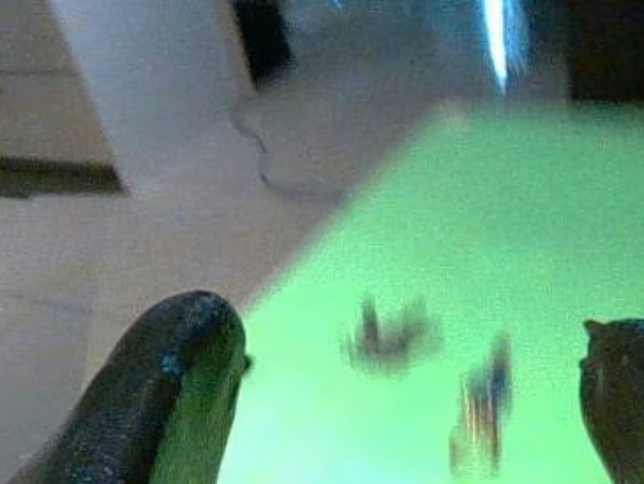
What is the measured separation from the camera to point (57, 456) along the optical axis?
64mm

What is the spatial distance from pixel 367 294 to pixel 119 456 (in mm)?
359

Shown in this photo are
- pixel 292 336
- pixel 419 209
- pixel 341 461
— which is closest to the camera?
pixel 341 461

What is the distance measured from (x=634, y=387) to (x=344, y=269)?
0.36 m

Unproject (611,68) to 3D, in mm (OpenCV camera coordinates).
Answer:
(371, -222, 900)

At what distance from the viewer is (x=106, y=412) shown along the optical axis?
6.9 cm

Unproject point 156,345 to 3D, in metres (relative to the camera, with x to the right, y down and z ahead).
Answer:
(-0.019, 0.012, 0.081)

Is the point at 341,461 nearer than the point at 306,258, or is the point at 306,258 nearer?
the point at 341,461

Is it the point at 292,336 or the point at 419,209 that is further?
the point at 419,209

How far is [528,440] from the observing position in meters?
0.31

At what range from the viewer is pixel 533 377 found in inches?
13.29

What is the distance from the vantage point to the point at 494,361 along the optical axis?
351mm

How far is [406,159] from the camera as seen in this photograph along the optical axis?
0.57 metres

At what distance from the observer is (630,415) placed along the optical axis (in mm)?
87

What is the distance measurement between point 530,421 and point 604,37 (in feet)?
2.34

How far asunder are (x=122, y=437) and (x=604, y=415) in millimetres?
64

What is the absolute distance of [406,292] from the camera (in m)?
0.41

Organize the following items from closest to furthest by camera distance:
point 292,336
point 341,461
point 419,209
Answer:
1. point 341,461
2. point 292,336
3. point 419,209

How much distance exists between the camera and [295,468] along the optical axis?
1.041 feet

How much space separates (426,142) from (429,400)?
30.0cm

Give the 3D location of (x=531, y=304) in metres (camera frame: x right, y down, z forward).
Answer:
(0.115, 0.035, 0.384)

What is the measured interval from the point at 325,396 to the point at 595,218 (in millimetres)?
218
